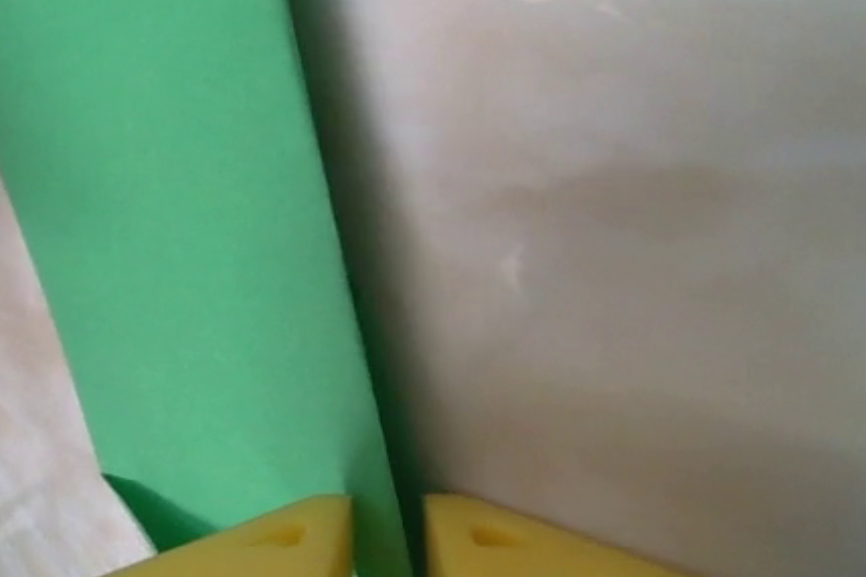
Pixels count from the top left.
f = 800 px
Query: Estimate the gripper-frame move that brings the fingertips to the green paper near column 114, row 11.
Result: 36 mm left / 54 mm up / 36 mm forward
